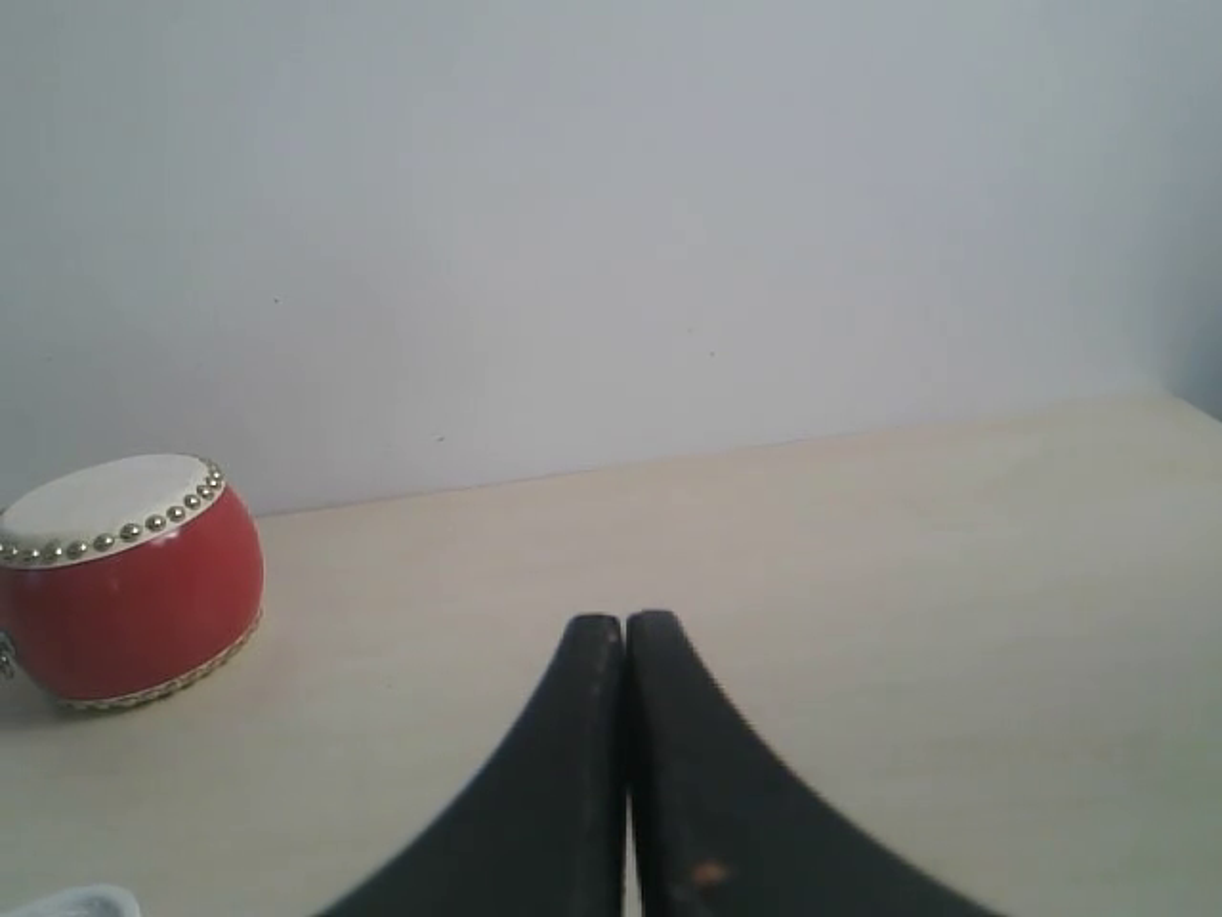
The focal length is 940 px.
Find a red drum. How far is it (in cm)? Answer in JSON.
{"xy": [128, 554], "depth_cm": 48.4}
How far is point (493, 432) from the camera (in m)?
0.695
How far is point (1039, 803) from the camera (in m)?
0.378
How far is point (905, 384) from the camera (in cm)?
70.1
